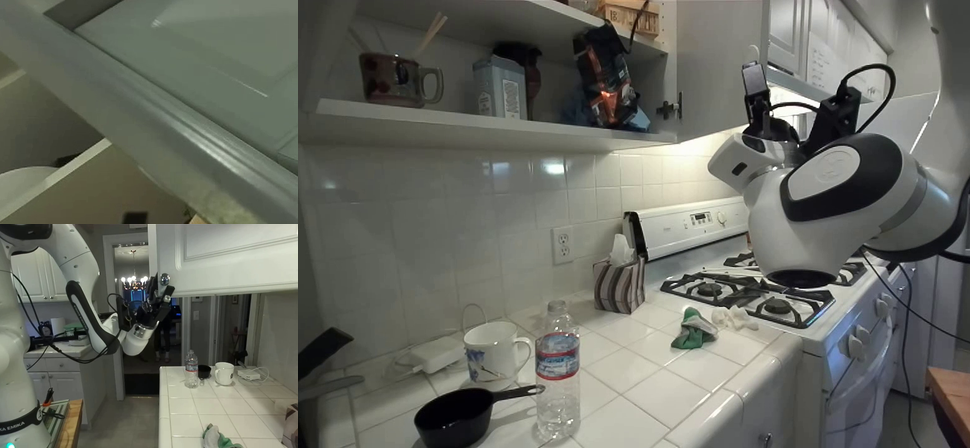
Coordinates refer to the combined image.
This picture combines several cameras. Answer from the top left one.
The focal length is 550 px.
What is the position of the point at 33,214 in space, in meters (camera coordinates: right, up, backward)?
(-0.143, -0.129, -0.690)

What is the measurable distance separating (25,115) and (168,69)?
0.284 meters

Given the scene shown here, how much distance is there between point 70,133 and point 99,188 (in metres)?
0.245

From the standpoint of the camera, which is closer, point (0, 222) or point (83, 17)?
point (0, 222)

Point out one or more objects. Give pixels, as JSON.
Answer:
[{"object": "white panel door", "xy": [194, 154]}]

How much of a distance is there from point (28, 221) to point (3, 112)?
252 mm

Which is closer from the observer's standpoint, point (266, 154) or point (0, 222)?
point (266, 154)

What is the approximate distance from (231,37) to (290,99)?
17.1cm

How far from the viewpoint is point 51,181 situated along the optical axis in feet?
2.288

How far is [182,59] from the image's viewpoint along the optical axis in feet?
2.483

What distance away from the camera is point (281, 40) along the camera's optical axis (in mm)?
723

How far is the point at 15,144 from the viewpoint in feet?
2.995

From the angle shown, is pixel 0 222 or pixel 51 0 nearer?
pixel 0 222

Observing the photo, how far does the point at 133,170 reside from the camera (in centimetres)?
75.9

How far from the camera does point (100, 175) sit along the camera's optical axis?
2.392 feet

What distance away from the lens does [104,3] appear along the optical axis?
951 mm

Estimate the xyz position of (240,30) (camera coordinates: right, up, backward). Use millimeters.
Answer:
(130, 114, -770)

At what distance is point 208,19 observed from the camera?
819 millimetres
